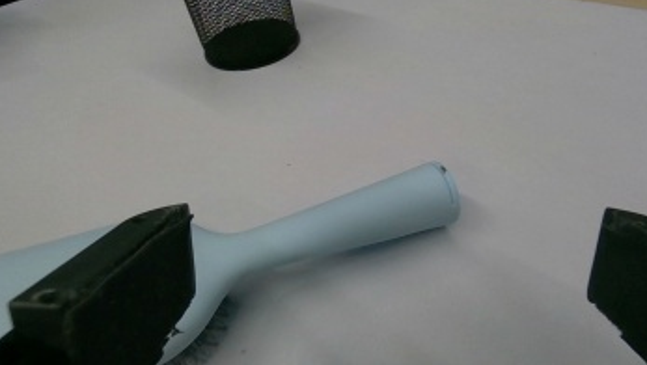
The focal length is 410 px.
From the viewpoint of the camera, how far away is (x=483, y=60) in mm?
279

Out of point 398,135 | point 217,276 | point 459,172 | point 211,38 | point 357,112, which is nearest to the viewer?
point 217,276

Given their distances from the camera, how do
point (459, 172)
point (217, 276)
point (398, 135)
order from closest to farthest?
point (217, 276) < point (459, 172) < point (398, 135)

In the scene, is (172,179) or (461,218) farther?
(172,179)

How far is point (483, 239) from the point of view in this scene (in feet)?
0.589

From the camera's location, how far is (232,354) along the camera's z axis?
6.53 inches

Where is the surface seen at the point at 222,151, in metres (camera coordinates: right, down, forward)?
(-0.063, -0.019, 0.260)

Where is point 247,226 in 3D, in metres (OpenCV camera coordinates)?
(-0.039, 0.023, 0.213)

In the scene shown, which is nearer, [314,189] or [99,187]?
[314,189]

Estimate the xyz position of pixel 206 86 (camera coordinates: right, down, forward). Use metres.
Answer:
(-0.090, -0.074, 0.321)

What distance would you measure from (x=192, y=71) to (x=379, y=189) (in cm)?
22.8

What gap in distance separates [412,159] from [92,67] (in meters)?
0.315

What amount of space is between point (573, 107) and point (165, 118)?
0.269 m

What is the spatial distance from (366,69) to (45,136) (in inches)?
9.46

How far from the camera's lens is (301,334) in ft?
0.545

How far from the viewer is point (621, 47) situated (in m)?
0.263

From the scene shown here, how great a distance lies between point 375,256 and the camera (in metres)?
0.185

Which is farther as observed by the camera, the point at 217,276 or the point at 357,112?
the point at 357,112

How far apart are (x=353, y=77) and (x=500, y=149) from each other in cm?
12.3

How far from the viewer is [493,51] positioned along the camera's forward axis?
0.286 metres

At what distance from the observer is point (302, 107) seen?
0.278 m

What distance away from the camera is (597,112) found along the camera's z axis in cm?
22.2

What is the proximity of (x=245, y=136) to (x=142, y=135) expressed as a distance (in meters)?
0.079
